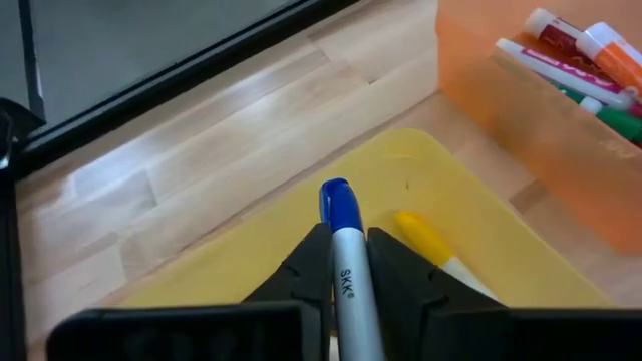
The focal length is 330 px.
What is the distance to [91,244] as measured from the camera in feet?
0.75

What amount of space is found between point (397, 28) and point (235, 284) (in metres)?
0.25

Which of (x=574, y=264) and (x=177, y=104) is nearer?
(x=574, y=264)

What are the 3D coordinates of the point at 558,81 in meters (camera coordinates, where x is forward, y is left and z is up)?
(0.216, -0.158, 0.069)

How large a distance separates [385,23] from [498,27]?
0.313 feet

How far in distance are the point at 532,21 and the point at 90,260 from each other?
14.51 inches

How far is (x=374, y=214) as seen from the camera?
0.21 m

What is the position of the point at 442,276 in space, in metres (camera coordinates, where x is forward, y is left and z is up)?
(0.071, -0.026, -0.020)

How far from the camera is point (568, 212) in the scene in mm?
191

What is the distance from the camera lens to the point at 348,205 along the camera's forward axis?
11.7 cm

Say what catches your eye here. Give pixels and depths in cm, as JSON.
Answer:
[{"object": "blue-capped marker", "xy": [345, 263], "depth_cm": 9.2}]

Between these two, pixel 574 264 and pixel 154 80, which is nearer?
pixel 574 264

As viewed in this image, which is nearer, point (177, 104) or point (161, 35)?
point (177, 104)

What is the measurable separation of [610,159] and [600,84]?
0.285 feet

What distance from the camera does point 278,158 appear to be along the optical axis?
24.2cm

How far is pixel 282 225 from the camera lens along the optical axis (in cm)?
21.2

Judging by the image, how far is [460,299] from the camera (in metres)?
0.06

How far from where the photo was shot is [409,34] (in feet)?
0.93
